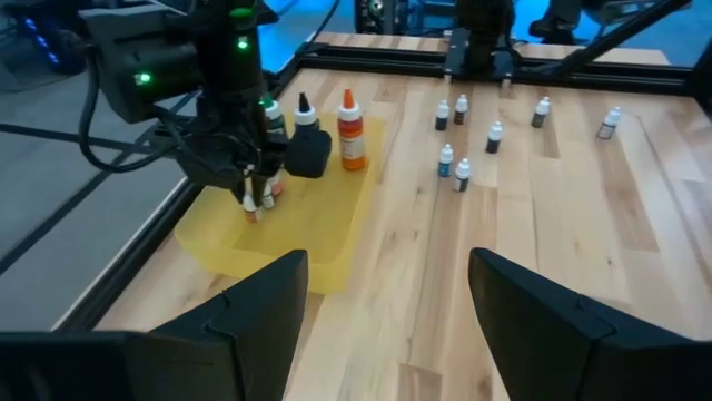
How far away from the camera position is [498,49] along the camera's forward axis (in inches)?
26.23

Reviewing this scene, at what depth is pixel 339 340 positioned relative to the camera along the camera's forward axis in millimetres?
354

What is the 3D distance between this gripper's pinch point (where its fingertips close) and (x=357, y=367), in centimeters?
26.2

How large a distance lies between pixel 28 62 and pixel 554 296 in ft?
13.54

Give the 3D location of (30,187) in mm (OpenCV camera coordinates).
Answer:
(-1739, -87, 1892)

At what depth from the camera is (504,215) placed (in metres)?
0.45

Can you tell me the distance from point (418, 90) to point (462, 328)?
18.45 inches

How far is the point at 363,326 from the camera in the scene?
1.190 feet

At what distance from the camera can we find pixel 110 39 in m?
0.25

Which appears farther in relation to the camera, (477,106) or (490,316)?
(477,106)

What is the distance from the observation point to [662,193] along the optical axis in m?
0.47

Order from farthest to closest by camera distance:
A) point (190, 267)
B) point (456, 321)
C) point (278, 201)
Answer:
point (278, 201) → point (190, 267) → point (456, 321)

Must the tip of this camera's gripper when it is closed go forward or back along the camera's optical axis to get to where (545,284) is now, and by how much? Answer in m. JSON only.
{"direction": "back", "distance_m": 0.030}

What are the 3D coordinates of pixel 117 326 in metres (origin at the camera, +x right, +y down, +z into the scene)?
(-0.254, 0.129, 0.376)

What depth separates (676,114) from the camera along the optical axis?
0.59m

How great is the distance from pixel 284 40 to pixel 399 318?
318.6 cm

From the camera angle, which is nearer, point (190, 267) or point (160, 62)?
point (160, 62)

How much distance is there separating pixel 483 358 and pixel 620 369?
1.037ft

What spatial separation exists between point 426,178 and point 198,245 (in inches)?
12.05

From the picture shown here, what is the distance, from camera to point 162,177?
6.212 feet

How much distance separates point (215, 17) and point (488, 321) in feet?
0.96

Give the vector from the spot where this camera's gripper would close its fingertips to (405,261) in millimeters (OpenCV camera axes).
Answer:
(44, 46, 304)

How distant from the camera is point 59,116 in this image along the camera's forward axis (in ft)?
7.91

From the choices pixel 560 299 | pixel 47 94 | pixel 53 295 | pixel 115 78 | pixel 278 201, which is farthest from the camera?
pixel 47 94

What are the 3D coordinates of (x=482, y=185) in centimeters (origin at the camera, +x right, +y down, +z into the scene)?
(17.0, -2.6, 49.4)

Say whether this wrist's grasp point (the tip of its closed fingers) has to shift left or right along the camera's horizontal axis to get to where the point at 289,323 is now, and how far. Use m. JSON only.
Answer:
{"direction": "left", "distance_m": 0.027}

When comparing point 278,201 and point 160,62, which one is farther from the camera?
point 278,201
